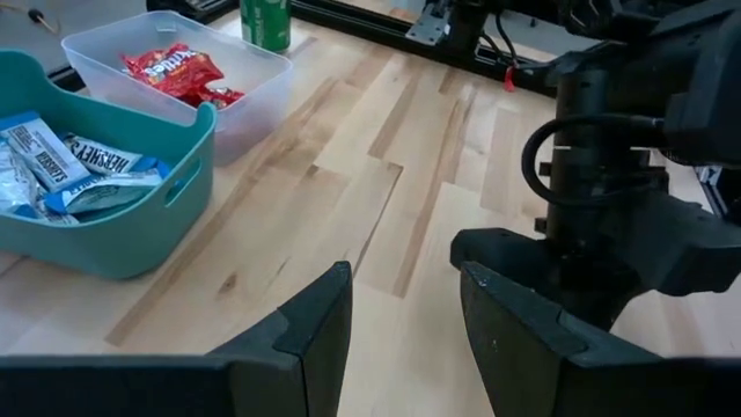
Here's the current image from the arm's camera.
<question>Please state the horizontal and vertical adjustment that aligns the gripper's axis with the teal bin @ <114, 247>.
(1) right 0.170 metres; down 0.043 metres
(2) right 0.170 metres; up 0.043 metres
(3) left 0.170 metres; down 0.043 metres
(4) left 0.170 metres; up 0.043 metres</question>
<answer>3</answer>
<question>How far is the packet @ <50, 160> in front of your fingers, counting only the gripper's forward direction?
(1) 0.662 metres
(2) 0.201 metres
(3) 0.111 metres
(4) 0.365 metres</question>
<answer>2</answer>
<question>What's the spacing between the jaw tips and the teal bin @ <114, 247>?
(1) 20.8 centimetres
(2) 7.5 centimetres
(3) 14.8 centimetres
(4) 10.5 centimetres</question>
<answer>1</answer>
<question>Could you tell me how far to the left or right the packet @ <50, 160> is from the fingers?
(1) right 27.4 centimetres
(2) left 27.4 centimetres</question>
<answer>2</answer>
